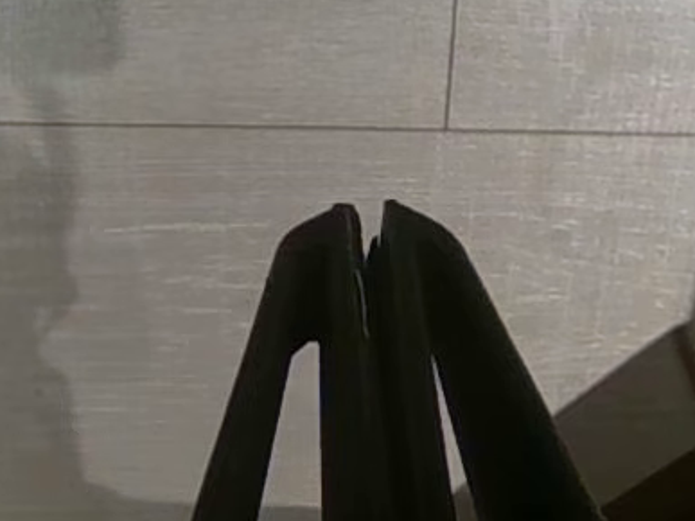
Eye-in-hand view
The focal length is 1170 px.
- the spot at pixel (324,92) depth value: 42.6 centimeters.
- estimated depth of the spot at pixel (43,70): 41.7 centimeters.
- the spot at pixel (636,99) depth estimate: 43.3 centimeters.
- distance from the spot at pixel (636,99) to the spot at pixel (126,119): 18.6 centimeters.
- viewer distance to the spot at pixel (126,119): 42.5 centimeters.
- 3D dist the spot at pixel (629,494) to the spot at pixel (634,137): 15.7 centimeters.
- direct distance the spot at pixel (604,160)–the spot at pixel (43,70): 20.8 centimeters.
